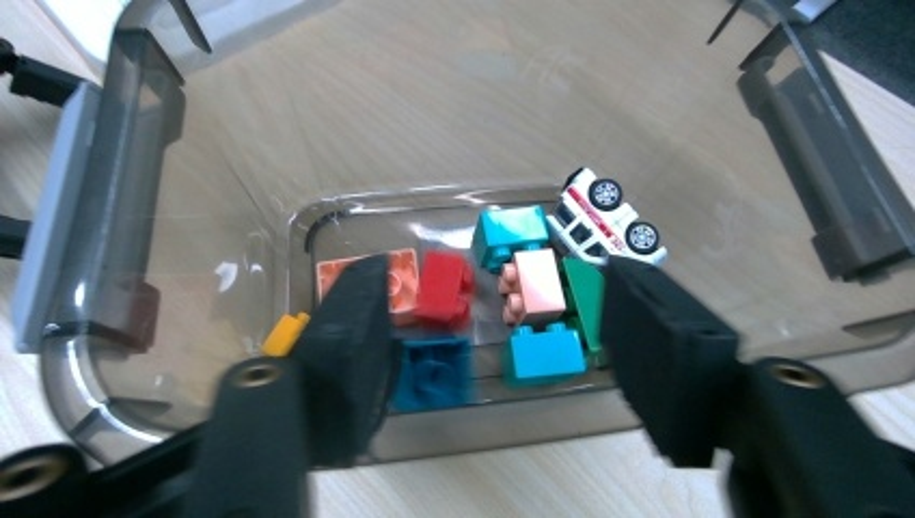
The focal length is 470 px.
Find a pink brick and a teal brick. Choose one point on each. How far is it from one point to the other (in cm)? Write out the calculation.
Pink brick: at (536, 283), depth ≈ 22.2 cm
Teal brick: at (510, 234), depth ≈ 23.3 cm
Difference across the image ≈ 2.6 cm
Depth difference = 23.3 − 22.2 = 1.1 cm
Straight-line distance = √(difference across the image² + depth difference²) = √(2.6² + 1.1²) = 2.8 cm
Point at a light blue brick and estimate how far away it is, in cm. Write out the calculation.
Position in the image: (544, 355)
Edge pixels: (506, 357), (581, 349)
Size in pixels = √((581 − 506)² + (357 − 349)²) = 75 px
Real size ≈ 3.3 cm
Distance from the camera = focal length × real size / size in pixels = 470 × 3.3 / 75 = 20.7 cm
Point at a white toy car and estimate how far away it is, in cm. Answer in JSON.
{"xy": [603, 221], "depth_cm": 23.1}
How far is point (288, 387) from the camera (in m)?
0.062
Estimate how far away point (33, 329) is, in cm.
11.8
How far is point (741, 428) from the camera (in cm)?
6.6
